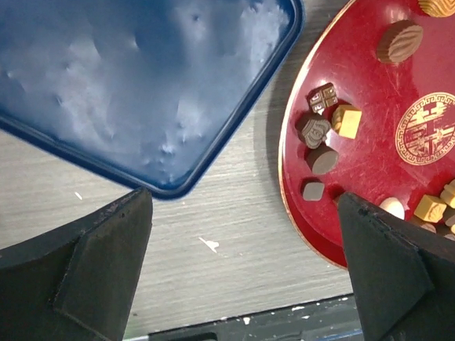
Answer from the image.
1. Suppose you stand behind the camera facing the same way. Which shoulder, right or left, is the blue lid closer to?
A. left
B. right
A
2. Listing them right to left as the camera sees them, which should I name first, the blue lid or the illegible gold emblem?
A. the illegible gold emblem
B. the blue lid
A
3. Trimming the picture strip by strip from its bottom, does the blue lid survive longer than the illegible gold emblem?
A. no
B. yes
B
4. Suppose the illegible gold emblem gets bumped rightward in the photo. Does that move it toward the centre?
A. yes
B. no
B
